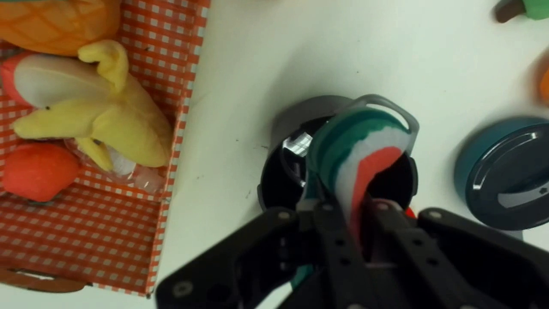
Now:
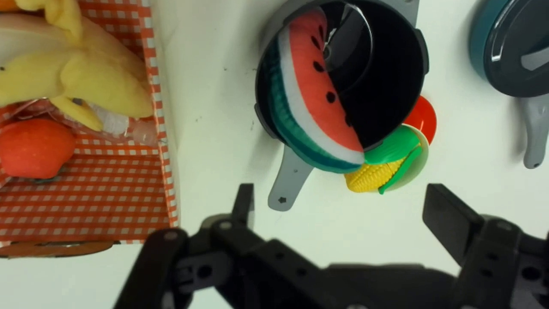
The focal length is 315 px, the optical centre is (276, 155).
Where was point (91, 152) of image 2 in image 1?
[89, 184]
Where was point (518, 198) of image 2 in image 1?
out of view
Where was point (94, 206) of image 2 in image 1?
[77, 240]
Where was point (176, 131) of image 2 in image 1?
[177, 183]
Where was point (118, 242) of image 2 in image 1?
[91, 284]
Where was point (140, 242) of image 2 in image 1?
[112, 289]
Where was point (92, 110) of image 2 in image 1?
[106, 151]
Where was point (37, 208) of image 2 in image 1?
[21, 230]
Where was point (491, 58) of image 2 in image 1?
[473, 187]
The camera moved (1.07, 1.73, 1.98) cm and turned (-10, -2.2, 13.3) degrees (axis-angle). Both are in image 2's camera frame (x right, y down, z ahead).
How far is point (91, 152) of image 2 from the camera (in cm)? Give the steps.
Same point in image 1: (89, 184)
Lens distortion: small
With the camera's turn undone = (89, 184) rotated by (10, 2.2, -13.3) degrees = (112, 169)
Shift in x = 112 - 91 = 21 px
Pixels from centre = 112 - 276 = -164 px
Depth = (focal length * move right - pixels from centre * move ahead) / shift = (315 * 1.07 - (-164) * 1.98) / 21 = (337.05 - (-324.72)) / 21 = 661.77 / 21 = 31.5 cm
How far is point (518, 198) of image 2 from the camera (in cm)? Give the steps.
Same point in image 1: out of view, so can't triangulate
Depth ~ 39.9 cm
